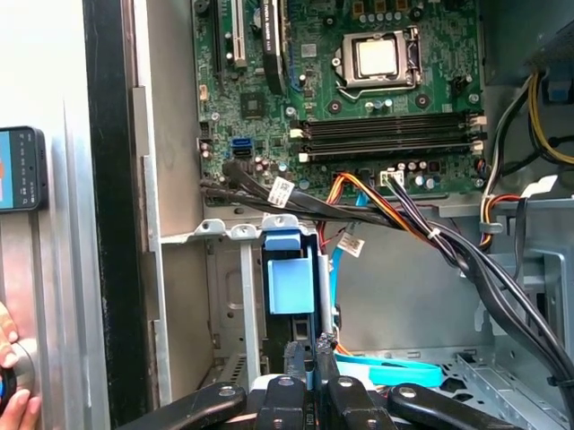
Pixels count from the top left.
[request] Relative to the camera, is the surface at (419, 413) nearer than the disk near (289, 280)?
[reply] Yes
[request] Relative to the camera, is the surface at (99, 221) nearer than the surface at (514, 53)?
[reply] Yes
[request] Relative to the camera, is the surface at (358, 299) nearer than the surface at (135, 147)?
[reply] No
